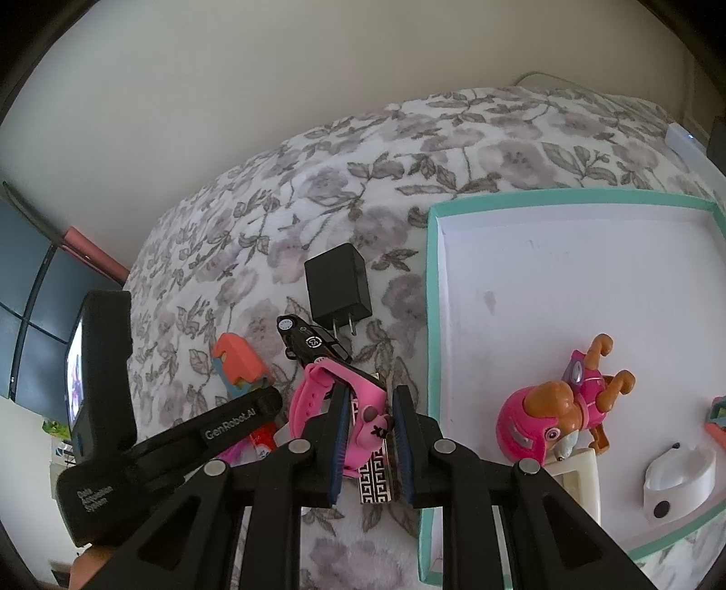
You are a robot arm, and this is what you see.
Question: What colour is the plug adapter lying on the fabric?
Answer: Black

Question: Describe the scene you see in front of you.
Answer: You are over a surface covered with floral fabric, with a pink band-like item between your black gripper fingers. A power adapter and some colourful small items lie on the fabric nearby. To the right is a shallow tray holding a toy figure and a few other things.

Question: How far away does the pink watch seen at x=317, y=400 sit from the point where this was shot in centimetres?
Answer: 15 cm

Question: If you stretched a string from the pink watch seen at x=317, y=400 straight to the point at x=213, y=258, how long would it be in centimetres?
Answer: 27 cm

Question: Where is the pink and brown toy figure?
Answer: It is in the tray on the right.

